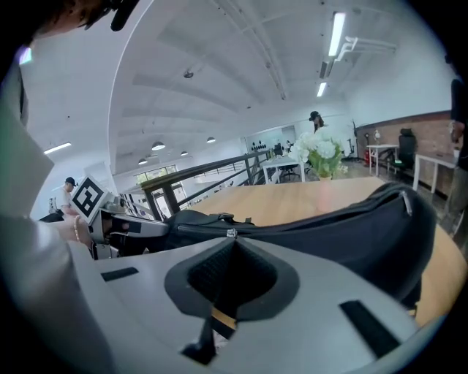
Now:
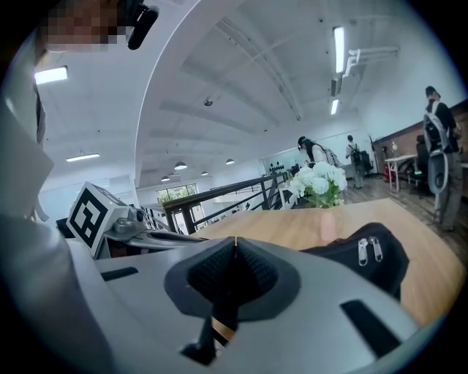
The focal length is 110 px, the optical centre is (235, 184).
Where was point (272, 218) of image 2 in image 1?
[261, 194]
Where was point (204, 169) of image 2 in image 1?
[183, 148]
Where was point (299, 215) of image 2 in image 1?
[289, 189]
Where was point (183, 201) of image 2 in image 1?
[163, 180]
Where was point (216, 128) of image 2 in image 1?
[196, 103]
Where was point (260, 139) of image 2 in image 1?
[243, 117]
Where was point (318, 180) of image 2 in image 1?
[325, 144]
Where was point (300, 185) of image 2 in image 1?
[302, 151]
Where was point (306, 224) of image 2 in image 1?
[299, 197]
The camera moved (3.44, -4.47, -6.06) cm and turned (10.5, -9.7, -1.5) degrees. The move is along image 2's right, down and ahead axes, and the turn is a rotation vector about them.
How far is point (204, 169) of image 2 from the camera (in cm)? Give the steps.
Same point in image 1: (183, 148)
Lens distortion: small
With the camera's turn undone = (183, 148) rotated by (-10.5, 9.7, 1.5) degrees = (206, 170)
Disparity in x = 206 − 204 = 2 px, too small to triangulate
Depth ≈ 640.6 cm
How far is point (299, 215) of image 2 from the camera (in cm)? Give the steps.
Same point in image 1: (289, 189)
Lens distortion: too large to triangulate
Depth ≈ 61.2 cm
